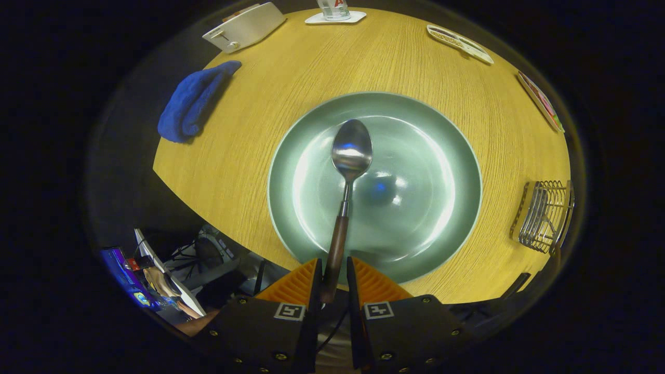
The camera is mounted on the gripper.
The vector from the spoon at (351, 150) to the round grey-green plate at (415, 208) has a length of 8.8 centimetres.
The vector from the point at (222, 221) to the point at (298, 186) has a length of 14.2 centimetres.
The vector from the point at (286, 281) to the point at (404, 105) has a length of 20.5 centimetres.
